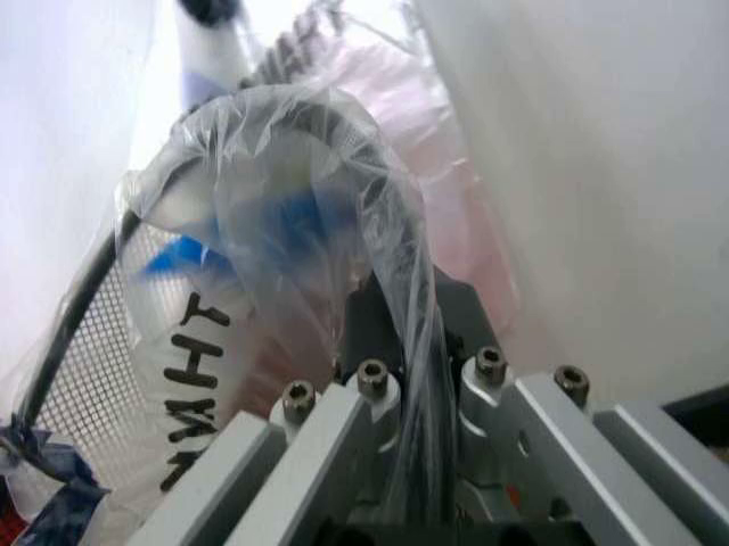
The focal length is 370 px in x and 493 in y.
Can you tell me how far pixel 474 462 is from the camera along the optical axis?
0.312ft

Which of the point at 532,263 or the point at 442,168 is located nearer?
the point at 442,168

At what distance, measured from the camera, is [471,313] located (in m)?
0.110

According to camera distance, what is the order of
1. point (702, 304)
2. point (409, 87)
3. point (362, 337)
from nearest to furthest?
point (362, 337) → point (409, 87) → point (702, 304)

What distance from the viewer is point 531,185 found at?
13.54 inches

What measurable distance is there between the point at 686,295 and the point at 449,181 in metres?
0.246

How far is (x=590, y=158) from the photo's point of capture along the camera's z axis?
0.327m

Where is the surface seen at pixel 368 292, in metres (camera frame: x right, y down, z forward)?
(0.002, 0.004, 0.117)

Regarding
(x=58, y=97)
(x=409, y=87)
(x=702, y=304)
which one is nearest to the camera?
(x=409, y=87)

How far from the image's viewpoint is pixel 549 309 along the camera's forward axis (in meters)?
0.372

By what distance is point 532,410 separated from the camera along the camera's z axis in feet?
0.248

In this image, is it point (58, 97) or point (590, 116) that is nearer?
point (590, 116)

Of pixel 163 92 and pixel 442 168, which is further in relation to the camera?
pixel 163 92

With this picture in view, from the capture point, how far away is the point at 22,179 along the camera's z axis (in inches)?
18.96

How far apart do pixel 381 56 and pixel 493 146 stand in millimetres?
125

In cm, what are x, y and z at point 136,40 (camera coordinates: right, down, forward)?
(-24.2, -19.0, 39.2)

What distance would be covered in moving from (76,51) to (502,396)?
1.725ft

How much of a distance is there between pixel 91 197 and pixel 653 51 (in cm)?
60.6

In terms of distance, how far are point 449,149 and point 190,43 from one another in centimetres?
25.7

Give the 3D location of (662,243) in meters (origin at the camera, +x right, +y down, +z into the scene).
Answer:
(0.275, -0.022, 0.333)

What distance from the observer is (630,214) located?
0.332 m

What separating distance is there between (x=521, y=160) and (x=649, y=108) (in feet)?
0.341

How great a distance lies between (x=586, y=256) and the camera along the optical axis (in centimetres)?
35.0
